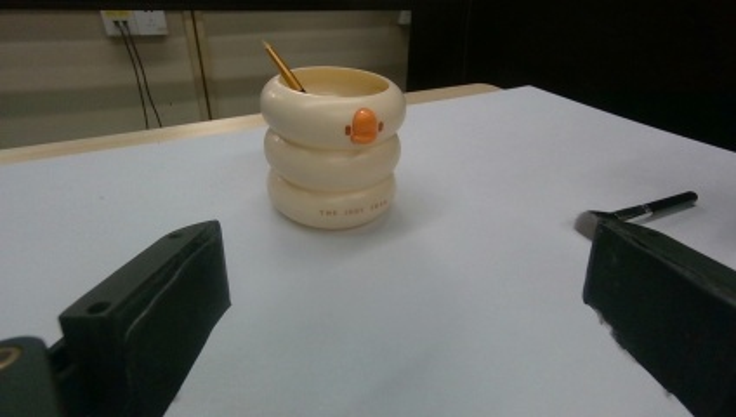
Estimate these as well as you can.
Find which of the spot at pixel (x=249, y=103) and the spot at pixel (x=170, y=30) lies farther from the camera. The spot at pixel (x=249, y=103).
Pick the farther one: the spot at pixel (x=632, y=51) or the spot at pixel (x=471, y=247). The spot at pixel (x=632, y=51).
Guess how far the spot at pixel (x=235, y=365) is from the lens. [inches] 7.3 inches.
From the camera's point of view, how much farther is the spot at pixel (x=230, y=96) than the spot at pixel (x=479, y=329)? [inches] 49.8 inches.
